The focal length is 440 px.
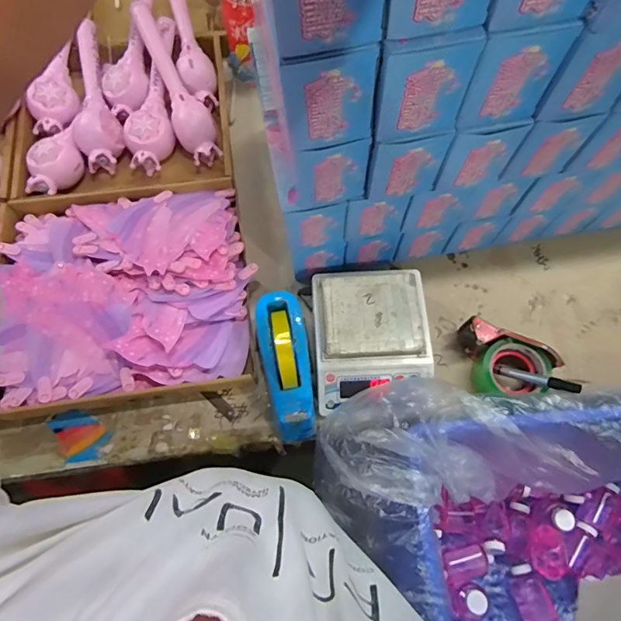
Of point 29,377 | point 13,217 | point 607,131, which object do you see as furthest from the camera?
point 13,217

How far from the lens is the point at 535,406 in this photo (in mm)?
603

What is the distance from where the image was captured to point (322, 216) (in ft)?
1.955

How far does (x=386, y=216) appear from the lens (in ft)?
2.060

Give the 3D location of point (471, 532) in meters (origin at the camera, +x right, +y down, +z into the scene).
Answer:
(0.285, 0.392, 0.782)

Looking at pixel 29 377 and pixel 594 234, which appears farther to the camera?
pixel 594 234

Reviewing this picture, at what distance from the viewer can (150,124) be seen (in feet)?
2.613

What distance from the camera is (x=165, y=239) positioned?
697mm

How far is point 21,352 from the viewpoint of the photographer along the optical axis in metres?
0.637

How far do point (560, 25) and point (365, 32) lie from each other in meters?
0.178

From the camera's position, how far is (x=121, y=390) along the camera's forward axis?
0.657m

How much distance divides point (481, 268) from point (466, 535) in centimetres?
47.3

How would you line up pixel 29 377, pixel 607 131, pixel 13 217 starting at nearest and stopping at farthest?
pixel 607 131
pixel 29 377
pixel 13 217

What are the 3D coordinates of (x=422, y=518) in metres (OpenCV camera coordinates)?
(0.140, 0.260, 0.552)

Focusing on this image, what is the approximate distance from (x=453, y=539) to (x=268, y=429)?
1.335ft

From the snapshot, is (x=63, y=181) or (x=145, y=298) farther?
(x=63, y=181)

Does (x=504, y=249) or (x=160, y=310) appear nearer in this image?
(x=160, y=310)

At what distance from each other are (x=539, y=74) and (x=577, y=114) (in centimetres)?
8.9

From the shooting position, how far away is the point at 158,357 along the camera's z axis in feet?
2.106

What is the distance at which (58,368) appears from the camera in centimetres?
64.5

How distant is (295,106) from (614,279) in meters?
0.663

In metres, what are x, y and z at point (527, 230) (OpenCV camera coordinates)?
(0.375, -0.138, 0.765)

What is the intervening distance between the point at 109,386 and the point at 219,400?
16.1cm
